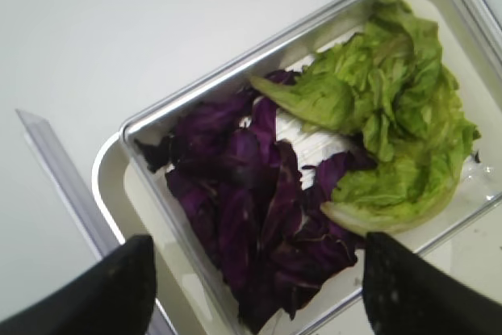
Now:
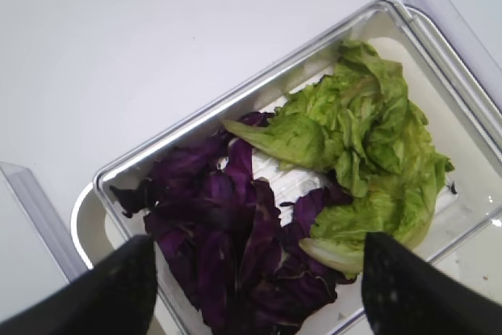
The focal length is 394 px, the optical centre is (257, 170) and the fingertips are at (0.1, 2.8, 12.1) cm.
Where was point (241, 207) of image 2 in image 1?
[265, 167]
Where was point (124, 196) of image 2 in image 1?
[148, 151]
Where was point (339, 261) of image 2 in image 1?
[360, 225]
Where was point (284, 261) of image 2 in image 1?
[304, 224]
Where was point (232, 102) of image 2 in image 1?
[259, 58]
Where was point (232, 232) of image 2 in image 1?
[256, 192]
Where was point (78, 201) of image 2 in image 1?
[100, 154]
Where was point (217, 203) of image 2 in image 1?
[242, 161]
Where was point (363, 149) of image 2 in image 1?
[392, 112]
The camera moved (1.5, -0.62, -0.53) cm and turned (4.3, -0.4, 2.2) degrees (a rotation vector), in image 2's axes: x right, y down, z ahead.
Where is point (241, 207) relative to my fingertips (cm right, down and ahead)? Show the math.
Same point in image 1: (265, 167)
Lens distortion: small
Corrected for the turn = (265, 167) rotated by (-4.3, 0.4, -2.2) degrees = (268, 196)
Parallax in x = 268 - 241 = 27 px
Pixels from centre = 268 - 257 = 11 px
Depth = (focal length * move right - pixels from centre * move ahead) / parallax = (394 * 1.5 - 11 * (-0.53)) / 27 = (591 - (-5.83)) / 27 = 596.83 / 27 = 22.1 cm
Right of the camera = (x - centre x) * depth / focal length = (241 - 257) * 22.1 / 394 = -0.9 cm
Down from the camera = (y - centre y) * depth / focal length = (207 - 170) * 22.1 / 394 = 2.1 cm
Offset = (right, down, depth) - fingertips = (-0.9, 2.1, 22.1) - (0.1, 2.8, 12.1) = (-1.0, -0.7, 10.0) cm
Between the fingers? no
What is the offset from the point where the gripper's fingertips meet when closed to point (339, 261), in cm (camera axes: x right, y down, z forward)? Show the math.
Same point in image 1: (360, 225)
Lens distortion: small
Corrected for the turn = (360, 225) rotated by (-4.3, 0.4, -2.2) degrees = (367, 252)
Parallax in x = 367 - 339 = 28 px
Pixels from centre = 367 - 257 = 110 px
Depth = (focal length * move right - pixels from centre * move ahead) / parallax = (394 * 1.5 - 110 * (-0.53)) / 28 = (591 - (-58.3)) / 28 = 649.3 / 28 = 23.2 cm
Right of the camera = (x - centre x) * depth / focal length = (339 - 257) * 23.2 / 394 = 4.8 cm
Down from the camera = (y - centre y) * depth / focal length = (261 - 170) * 23.2 / 394 = 5.4 cm
Offset = (right, down, depth) - fingertips = (4.8, 5.4, 23.2) - (0.1, 2.8, 12.1) = (4.7, 2.6, 11.1) cm
Between the fingers? no
